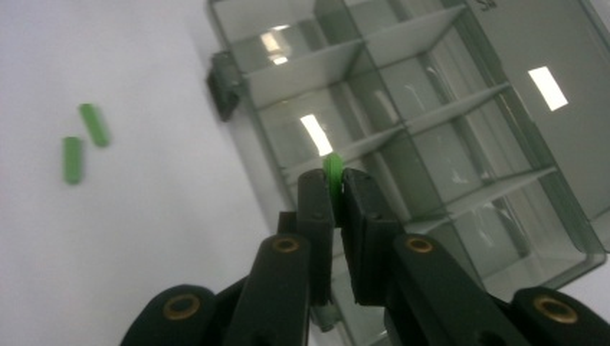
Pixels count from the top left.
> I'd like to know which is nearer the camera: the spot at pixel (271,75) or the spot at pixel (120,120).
the spot at pixel (271,75)
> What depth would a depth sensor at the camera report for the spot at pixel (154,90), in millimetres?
about 180 millimetres
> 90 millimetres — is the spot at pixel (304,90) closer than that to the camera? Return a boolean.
false
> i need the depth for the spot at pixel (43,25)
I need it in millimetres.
about 180 millimetres
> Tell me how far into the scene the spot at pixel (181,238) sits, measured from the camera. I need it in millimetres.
about 166 millimetres
